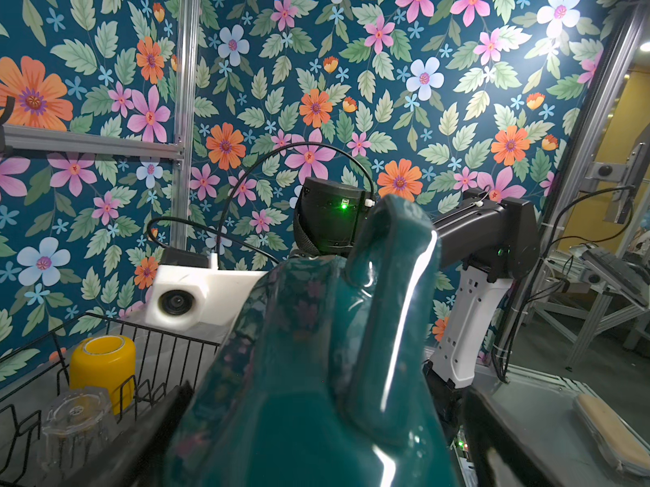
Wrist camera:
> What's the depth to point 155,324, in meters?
Estimated at 0.175 meters.
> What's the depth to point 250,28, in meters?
Estimated at 0.704 meters.
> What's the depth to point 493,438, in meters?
Estimated at 0.069 meters.
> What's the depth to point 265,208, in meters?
Estimated at 0.812 meters.
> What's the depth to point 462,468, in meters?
Estimated at 0.465 meters.
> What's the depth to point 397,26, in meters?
Estimated at 0.657 meters.
